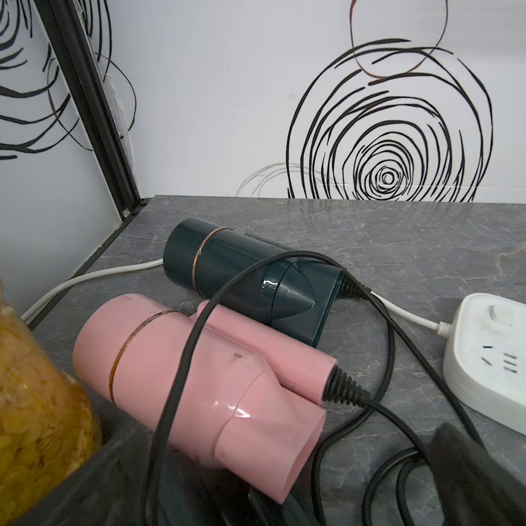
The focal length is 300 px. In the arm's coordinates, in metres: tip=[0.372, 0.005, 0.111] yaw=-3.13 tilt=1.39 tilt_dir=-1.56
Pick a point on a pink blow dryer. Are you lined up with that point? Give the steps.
Pink blow dryer: at (248, 426)
Where the gripper would land if it went straight down: (293, 516)
Gap right in the image ≈ -0.023 m
Gap up in the image ≈ 0.027 m
Image right, in the arm's axes = (cos(yaw), sin(yaw)) = (cos(-3.13), sin(-3.13)) = (-1.000, -0.012)
Image up, in the arm's axes = (-sin(yaw), cos(yaw)) = (0.012, -1.000)
Move = gap right × image right + gap up × image up = -0.023 × (-1.000, -0.012) + 0.027 × (0.012, -1.000) = (0.023, -0.027) m
Target = tip + move = (0.372, 0.005) + (0.023, -0.027) = (0.395, -0.022) m
Distance to move = √(0.023² + (-0.027)²) = 0.035 m
Lined up (within 0.02 m)? 0.035 ≥ 0.02, so no
